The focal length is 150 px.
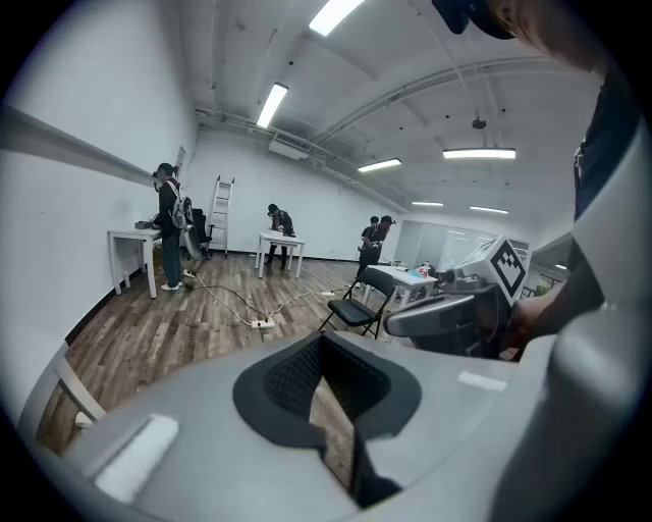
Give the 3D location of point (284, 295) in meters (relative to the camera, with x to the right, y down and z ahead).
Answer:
(-0.611, 0.577, 2.393)

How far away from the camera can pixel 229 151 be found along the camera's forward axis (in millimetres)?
3218

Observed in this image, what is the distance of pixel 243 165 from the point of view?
3.520 metres

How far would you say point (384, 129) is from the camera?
9.033 feet

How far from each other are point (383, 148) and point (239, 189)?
400.9 centimetres

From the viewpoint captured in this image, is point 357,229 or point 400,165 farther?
point 357,229

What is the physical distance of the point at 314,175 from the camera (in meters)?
4.619

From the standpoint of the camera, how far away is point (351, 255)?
20.041 feet

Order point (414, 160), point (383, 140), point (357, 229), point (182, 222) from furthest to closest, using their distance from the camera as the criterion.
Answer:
point (357, 229) → point (414, 160) → point (383, 140) → point (182, 222)

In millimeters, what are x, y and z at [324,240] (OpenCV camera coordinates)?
(53, -664, 5291)

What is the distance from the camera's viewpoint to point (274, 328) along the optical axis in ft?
5.087

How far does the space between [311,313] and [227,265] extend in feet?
7.180

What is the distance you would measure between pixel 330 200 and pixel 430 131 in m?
3.518

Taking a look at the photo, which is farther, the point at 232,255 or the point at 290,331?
the point at 232,255

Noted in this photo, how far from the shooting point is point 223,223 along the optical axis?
3.564m

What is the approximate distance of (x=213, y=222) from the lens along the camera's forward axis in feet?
11.209

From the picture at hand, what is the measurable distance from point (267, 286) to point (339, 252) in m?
3.674

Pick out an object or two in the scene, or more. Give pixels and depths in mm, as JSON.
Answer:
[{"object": "black chair", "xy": [359, 307], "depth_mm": 1540}]
